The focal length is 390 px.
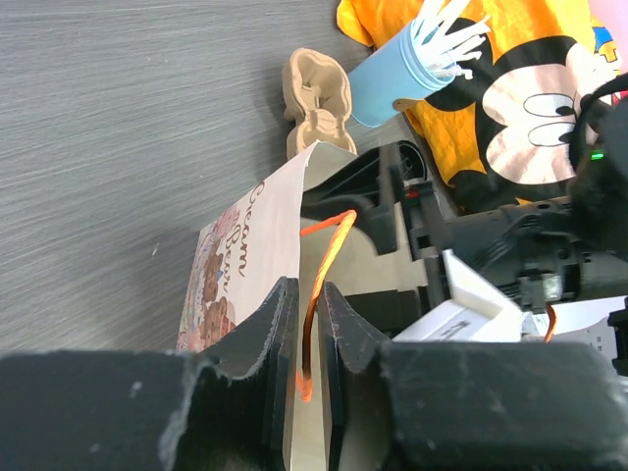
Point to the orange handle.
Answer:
[338,241]

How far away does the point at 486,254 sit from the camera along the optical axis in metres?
0.19

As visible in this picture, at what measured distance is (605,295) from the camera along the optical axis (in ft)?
0.62

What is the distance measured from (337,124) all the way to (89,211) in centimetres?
34.0

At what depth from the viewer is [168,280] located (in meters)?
0.44

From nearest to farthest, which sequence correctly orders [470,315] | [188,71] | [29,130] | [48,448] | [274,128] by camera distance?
[48,448] → [470,315] → [29,130] → [188,71] → [274,128]

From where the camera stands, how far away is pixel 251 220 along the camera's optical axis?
12.10 inches

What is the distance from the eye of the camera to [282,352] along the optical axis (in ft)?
0.26

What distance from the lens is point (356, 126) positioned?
66.6 centimetres

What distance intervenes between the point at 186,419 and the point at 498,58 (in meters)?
0.72

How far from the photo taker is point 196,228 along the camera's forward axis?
467 millimetres

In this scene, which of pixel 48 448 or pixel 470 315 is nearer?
pixel 48 448

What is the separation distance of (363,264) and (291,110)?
0.896ft

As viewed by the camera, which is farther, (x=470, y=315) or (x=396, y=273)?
(x=396, y=273)

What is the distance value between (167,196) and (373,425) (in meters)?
0.46

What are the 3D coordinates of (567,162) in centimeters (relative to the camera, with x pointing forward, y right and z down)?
(60.9, 40.3, -12.0)

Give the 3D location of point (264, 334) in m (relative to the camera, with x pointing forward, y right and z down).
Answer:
(0.088, -0.012, 0.022)

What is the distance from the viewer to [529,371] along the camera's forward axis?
33 mm
